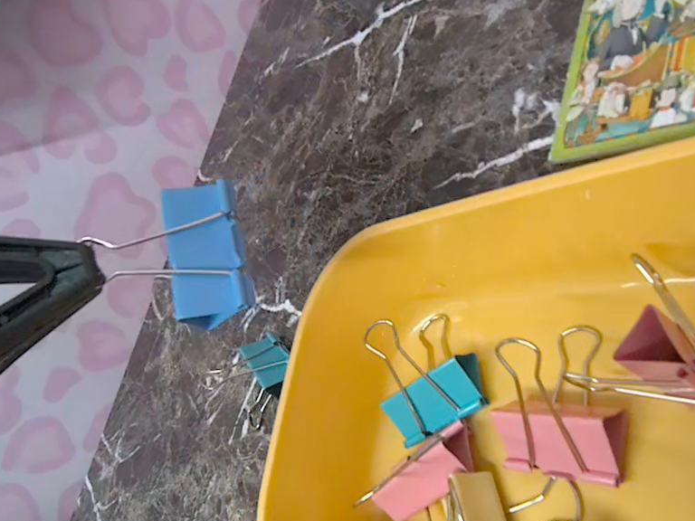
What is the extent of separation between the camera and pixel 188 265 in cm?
21.4

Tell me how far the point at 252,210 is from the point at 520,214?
1.194 feet

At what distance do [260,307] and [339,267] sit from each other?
19.5 centimetres

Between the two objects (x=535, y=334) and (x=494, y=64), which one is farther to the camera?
(x=494, y=64)

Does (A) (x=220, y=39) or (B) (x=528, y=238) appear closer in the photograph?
(B) (x=528, y=238)

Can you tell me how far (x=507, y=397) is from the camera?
10.61 inches

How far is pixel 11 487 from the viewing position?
0.65 meters

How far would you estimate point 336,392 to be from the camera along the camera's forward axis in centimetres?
30.4

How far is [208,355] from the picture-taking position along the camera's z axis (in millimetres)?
527

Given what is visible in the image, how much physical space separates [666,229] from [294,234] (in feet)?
1.04

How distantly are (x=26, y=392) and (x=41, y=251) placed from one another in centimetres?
52.8

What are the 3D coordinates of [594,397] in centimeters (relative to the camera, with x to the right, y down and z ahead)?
(10.1, 5.2, 23.7)

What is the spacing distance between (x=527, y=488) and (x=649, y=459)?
5.3cm

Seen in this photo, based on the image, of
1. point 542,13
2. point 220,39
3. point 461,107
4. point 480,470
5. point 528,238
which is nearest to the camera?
point 528,238

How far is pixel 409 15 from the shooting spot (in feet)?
1.53

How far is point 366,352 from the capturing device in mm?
315

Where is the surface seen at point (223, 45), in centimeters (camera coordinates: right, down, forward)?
(-14.7, -24.3, 76.8)

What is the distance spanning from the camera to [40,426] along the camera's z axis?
665 mm

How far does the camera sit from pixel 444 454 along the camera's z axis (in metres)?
0.26

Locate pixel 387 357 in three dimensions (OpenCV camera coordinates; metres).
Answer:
(0.023, 0.049, 0.320)

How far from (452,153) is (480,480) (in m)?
0.19

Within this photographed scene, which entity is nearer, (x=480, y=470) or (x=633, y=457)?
(x=633, y=457)

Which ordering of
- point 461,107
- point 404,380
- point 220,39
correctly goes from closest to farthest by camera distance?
point 404,380, point 461,107, point 220,39
